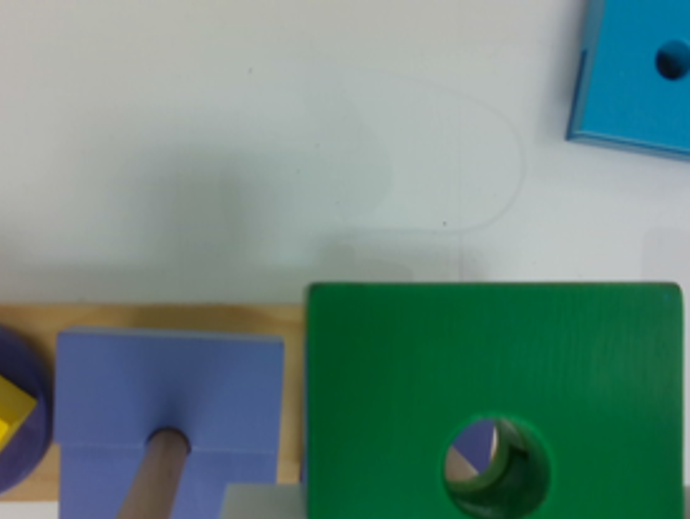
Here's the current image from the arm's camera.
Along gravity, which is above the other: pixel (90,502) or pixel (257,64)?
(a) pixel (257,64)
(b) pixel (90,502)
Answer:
(b) pixel (90,502)
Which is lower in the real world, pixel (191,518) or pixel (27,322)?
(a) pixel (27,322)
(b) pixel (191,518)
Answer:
(a) pixel (27,322)
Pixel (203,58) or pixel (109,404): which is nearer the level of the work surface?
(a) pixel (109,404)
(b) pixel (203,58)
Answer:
(b) pixel (203,58)
